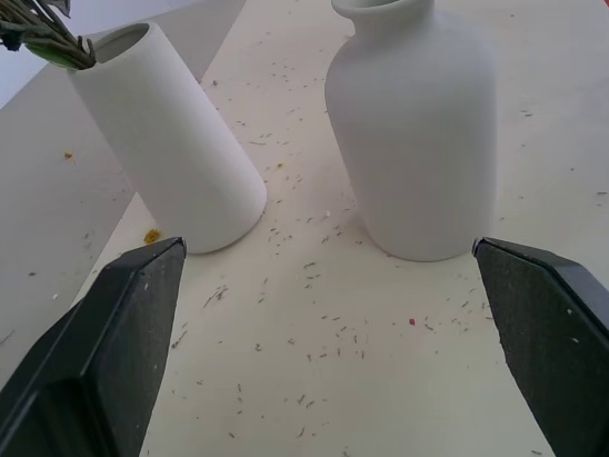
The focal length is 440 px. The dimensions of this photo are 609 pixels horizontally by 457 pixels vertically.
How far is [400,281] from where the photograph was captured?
21.9 centimetres

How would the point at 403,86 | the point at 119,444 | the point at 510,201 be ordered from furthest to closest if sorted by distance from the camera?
the point at 510,201 → the point at 403,86 → the point at 119,444

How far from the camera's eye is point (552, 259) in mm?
83

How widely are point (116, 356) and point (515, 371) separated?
7.6cm

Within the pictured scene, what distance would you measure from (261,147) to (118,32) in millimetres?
140

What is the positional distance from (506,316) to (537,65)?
0.280 meters

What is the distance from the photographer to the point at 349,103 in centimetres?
17.9

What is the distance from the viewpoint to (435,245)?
213 millimetres

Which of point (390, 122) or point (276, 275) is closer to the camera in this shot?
point (390, 122)

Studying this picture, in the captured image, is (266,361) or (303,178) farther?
(303,178)

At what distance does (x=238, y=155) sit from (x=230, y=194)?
25 mm

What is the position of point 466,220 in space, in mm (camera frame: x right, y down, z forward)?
(75, -4, 206)

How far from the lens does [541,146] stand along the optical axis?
0.832 feet

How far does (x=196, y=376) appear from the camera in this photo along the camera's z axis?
21.6 cm

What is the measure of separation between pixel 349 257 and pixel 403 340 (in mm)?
58

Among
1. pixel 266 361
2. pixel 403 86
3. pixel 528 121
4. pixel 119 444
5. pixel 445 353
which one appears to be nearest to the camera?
pixel 119 444

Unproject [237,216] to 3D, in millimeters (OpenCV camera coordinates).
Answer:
(-41, -7, 264)

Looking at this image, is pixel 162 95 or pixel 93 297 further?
pixel 162 95

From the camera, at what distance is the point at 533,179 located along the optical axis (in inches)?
9.39

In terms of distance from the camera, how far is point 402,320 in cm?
20.4

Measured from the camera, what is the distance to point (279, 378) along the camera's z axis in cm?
20.2

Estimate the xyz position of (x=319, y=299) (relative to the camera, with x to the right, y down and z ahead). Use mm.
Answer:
(7, 37, 226)
